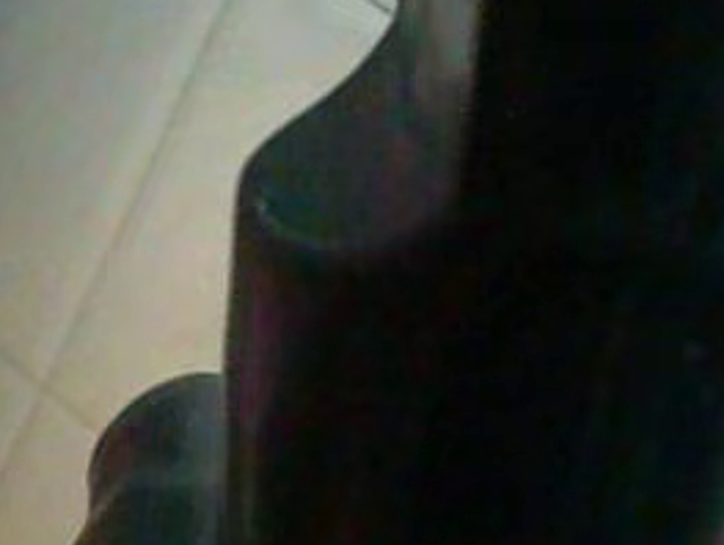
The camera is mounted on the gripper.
Prompt: Tell me the distance from the viewpoint to the point at x=12, y=367. [centimetres] Number only.
Response: 51.1

Prompt: Estimate the camera's range to the point at x=152, y=309. [centimetres] Number only.
Response: 47.8

Prompt: Report the depth value at the point at x=122, y=221. [centimetres] Number only.
Response: 47.4

Prompt: the depth at the point at x=298, y=17 in centimetres? Number only.
Response: 42.9

Prompt: Checking: how far is the point at x=304, y=20 from my camera right now in centimetres? Number only.
Response: 42.8

Prompt: Guess how far the point at x=61, y=122 is from the lens. [centimetres] Number only.
Response: 47.3

Prompt: how far away is the point at x=298, y=17 from the point at x=12, y=367
[centimetres] Number only.
Response: 21.2

